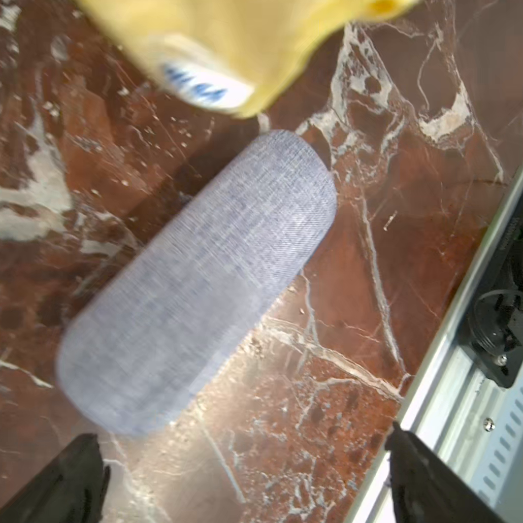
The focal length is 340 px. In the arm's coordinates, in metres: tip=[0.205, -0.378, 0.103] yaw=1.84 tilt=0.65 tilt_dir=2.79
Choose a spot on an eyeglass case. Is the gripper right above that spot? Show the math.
Eyeglass case: at (196, 280)
Spot straight below the gripper: (188, 385)
Gap right in the picture ≈ 0.004 m
Gap up in the picture ≈ 0.044 m
Picture right, in the arm's axes = (cos(yaw), sin(yaw)) = (cos(1.84), sin(1.84)) = (-0.266, 0.964)
Picture up, in the arm's axes = (-sin(yaw), cos(yaw)) = (-0.964, -0.266)
Move = gap right × picture right + gap up × picture up = 0.004 × (-0.266, 0.964) + 0.044 × (-0.964, -0.266) = (-0.043, -0.008) m
Goal = tip + move = (0.205, -0.378) + (-0.043, -0.008) = (0.162, -0.386) m
Length of the move = √((-0.043)² + (-0.008)²) = 0.044 m
Lined up (within 0.02 m)? 0.044 ≥ 0.02, so no
